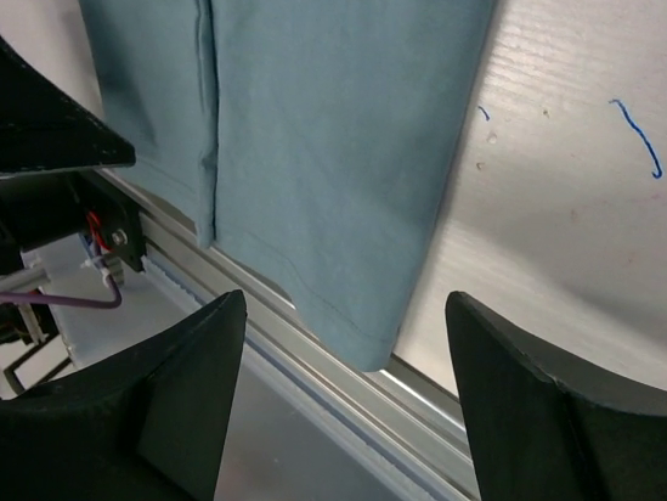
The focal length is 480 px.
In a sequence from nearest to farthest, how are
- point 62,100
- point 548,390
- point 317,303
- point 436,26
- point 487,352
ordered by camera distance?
point 548,390 < point 487,352 < point 436,26 < point 317,303 < point 62,100

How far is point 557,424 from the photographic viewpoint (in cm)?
6.9

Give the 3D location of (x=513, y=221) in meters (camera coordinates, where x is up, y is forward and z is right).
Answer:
(0.009, 0.156, 0.060)

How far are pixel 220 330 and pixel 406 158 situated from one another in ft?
0.303

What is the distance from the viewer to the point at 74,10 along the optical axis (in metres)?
0.312

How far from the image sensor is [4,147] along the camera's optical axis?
0.240 meters

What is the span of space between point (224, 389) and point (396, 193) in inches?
3.80

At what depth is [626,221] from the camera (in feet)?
0.431

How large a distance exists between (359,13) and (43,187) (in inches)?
13.33

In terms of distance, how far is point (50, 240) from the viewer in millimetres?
403

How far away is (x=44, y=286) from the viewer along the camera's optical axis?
0.737 meters

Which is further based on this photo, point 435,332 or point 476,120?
point 435,332

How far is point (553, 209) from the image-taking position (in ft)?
0.476

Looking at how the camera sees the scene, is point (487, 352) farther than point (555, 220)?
No

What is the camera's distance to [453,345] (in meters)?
0.137

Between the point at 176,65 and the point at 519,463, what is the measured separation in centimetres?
23.9

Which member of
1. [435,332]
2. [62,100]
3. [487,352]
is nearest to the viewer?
[487,352]

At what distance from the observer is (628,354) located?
0.485 feet

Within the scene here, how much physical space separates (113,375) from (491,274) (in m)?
0.131

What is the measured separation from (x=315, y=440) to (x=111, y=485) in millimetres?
273

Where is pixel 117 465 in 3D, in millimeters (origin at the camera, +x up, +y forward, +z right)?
(-30, 68, -31)

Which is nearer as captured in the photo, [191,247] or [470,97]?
[470,97]

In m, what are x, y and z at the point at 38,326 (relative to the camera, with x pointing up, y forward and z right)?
(-0.218, 1.393, -0.848)
